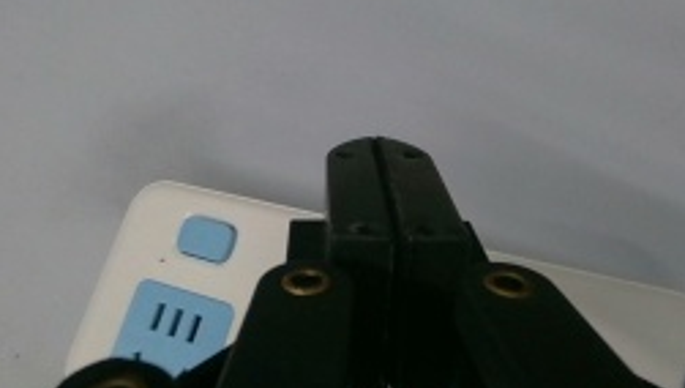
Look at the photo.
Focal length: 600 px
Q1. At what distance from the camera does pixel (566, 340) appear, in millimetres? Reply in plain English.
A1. Relative to the camera, pixel (566, 340) sits at a depth of 63 millimetres.

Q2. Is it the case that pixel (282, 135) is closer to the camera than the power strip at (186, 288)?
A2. No.

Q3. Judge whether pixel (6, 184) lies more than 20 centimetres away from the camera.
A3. Yes.

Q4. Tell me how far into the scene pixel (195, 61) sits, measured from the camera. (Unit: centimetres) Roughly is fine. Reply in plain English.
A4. Pixel (195, 61) has a depth from the camera of 24 centimetres.

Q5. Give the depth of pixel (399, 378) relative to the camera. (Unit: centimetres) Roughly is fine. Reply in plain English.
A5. Looking through the camera, pixel (399, 378) is about 8 centimetres away.

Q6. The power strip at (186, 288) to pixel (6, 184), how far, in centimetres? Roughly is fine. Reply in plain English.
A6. The 3D distance between the power strip at (186, 288) and pixel (6, 184) comes to 12 centimetres.

